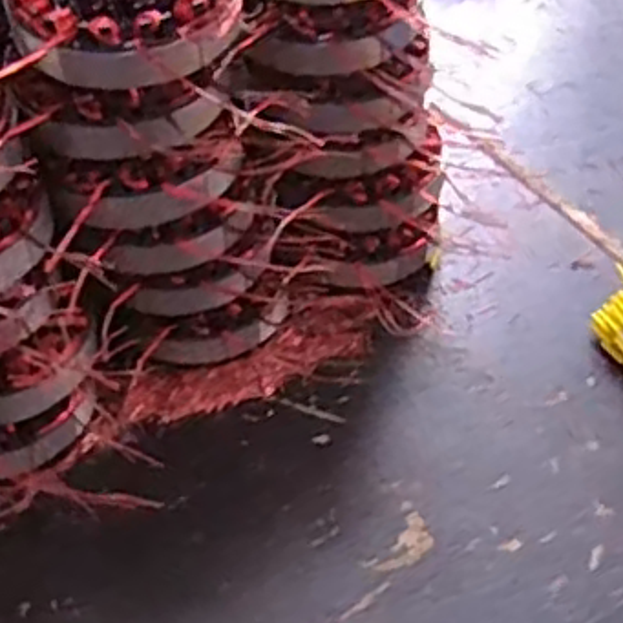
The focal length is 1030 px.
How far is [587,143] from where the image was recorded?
2.038 feet

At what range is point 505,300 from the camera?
0.531 meters

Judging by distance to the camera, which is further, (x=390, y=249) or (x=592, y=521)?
(x=390, y=249)

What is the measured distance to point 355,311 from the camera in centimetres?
52.0

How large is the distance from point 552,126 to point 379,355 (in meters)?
0.220

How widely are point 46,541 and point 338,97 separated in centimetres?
22.3

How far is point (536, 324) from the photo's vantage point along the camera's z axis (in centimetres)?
51.9

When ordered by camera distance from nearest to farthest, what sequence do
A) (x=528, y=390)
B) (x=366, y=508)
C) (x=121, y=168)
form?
(x=121, y=168), (x=366, y=508), (x=528, y=390)

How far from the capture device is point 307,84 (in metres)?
0.443

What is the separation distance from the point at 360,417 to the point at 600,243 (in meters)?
0.178

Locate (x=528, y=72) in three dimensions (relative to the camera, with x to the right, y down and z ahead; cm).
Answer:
(14.1, -15.6, 67.6)

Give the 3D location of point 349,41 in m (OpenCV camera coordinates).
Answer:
(0.016, -0.112, 0.429)

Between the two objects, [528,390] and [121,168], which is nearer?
[121,168]

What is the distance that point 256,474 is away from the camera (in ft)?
1.481

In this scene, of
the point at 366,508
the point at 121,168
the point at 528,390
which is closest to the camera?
the point at 121,168

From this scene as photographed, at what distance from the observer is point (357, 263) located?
50.8 cm

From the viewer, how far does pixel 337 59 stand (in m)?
0.429

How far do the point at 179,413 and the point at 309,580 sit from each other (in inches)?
4.13

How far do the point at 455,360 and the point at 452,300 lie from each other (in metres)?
0.040

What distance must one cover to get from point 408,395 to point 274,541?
0.327 feet

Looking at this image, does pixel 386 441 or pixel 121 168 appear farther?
pixel 386 441

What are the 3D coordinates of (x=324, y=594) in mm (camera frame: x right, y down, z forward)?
(5, 113, 413)

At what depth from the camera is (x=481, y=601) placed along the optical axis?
1.354ft
